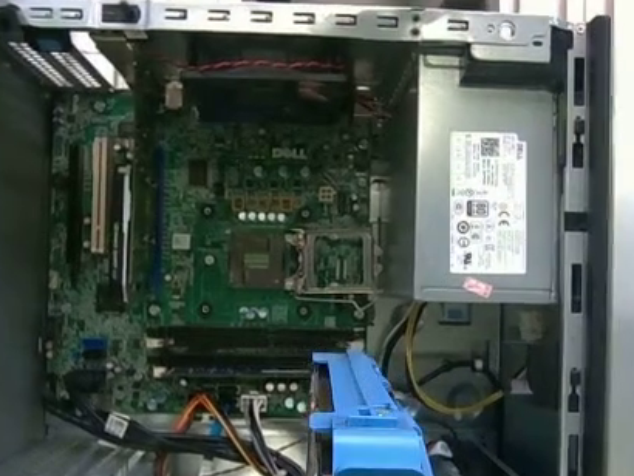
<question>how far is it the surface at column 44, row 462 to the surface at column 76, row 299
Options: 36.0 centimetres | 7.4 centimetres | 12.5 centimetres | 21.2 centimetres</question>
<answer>12.5 centimetres</answer>
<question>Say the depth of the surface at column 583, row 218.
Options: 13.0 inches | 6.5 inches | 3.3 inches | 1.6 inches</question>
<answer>13.0 inches</answer>
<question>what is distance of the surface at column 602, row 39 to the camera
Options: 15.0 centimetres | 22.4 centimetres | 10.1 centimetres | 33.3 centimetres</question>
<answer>33.3 centimetres</answer>
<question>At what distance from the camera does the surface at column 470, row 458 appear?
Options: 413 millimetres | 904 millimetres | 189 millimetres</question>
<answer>413 millimetres</answer>
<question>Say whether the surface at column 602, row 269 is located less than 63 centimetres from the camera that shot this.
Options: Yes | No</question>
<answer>Yes</answer>
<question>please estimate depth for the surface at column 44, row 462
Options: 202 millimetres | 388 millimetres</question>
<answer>388 millimetres</answer>
